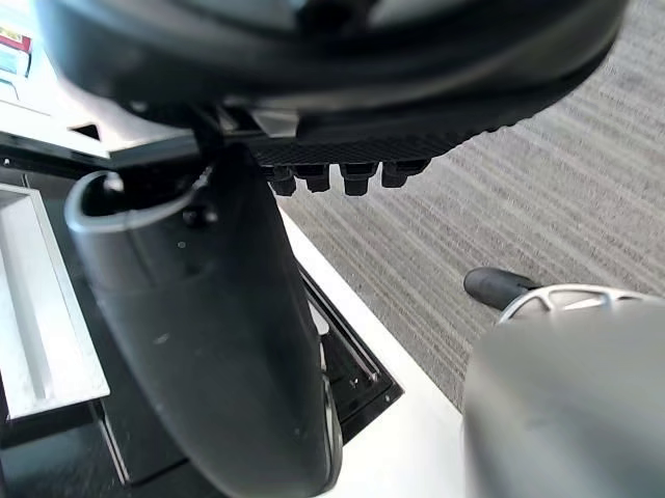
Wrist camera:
Query: Determine whether the surface at (464, 157) is positioned at a distance of less than 10 in from the camera.
Result: No
Query: What is the depth value of the surface at (328, 425) (inches)?
Result: 3.0
Query: How far does the surface at (444, 175) lie from the point of view of this shot (inches)?
Result: 24.8
